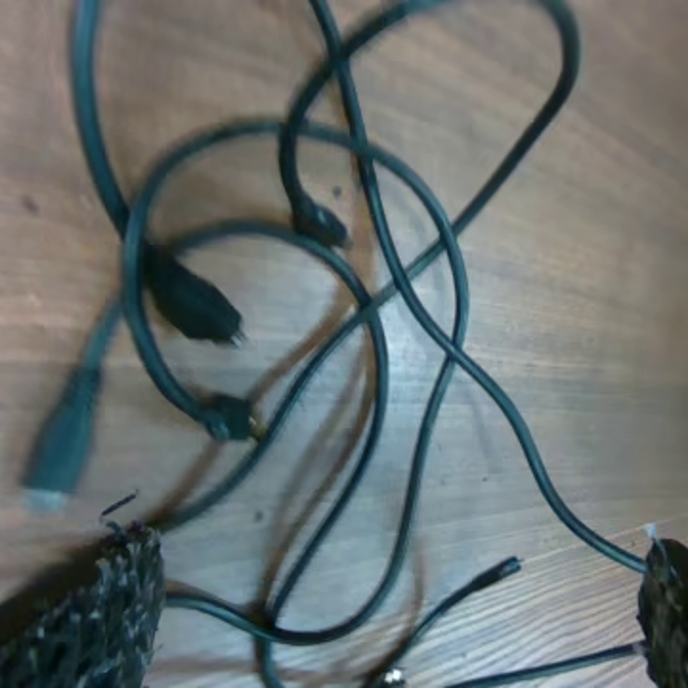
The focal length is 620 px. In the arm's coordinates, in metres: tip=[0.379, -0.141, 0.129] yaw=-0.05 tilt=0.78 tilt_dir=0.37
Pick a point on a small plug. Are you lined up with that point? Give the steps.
Small plug: at (60, 450)
Spot straight below the gripper: (110, 390)
Gap right in the picture ≈ -0.017 m
Gap up in the picture ≈ -0.015 m
Picture right, in the arm's axes = (cos(yaw), sin(yaw)) = (cos(-0.05), sin(-0.05)) = (0.999, -0.050)
Picture up, in the arm's axes = (-sin(yaw), cos(yaw)) = (0.050, 0.999)
Move = gap right × picture right + gap up × picture up = -0.017 × (0.999, -0.050) + (-0.015) × (0.050, 0.999) = (-0.018, -0.014) m
Goal = tip + move = (0.379, -0.141) + (-0.018, -0.014) = (0.361, -0.155) m
Distance to move = √((-0.018)² + (-0.014)²) = 0.023 m
Lined up (within 0.02 m)? 0.023 ≥ 0.02, so no
